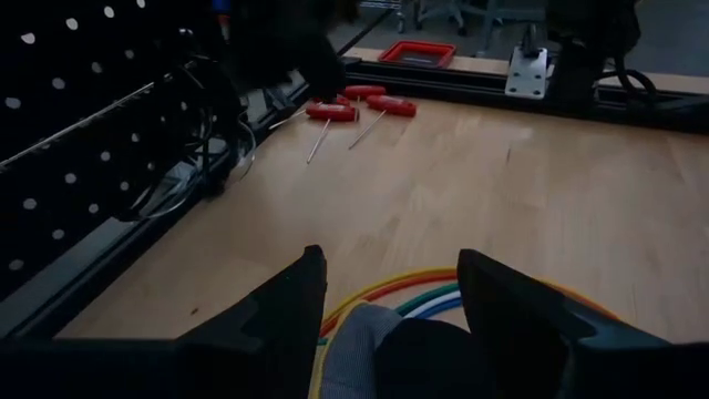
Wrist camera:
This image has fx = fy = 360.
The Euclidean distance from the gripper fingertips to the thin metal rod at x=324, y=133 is 39.1cm.
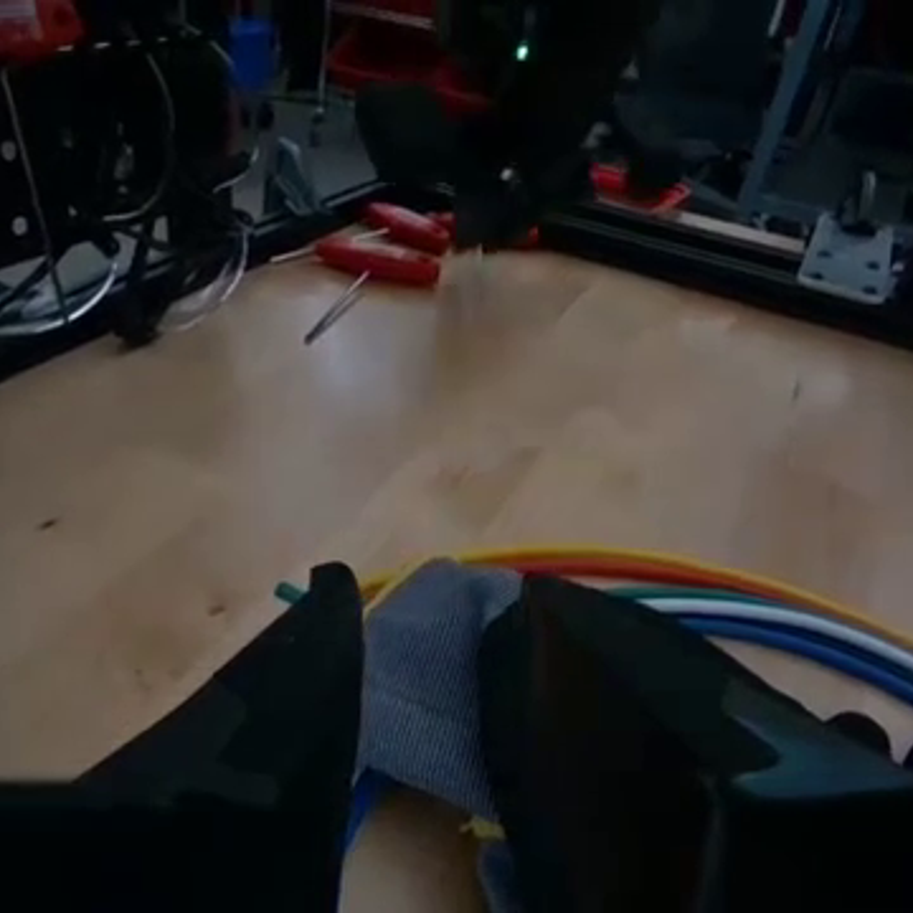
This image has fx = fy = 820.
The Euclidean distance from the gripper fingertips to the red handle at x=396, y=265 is 40.4cm.
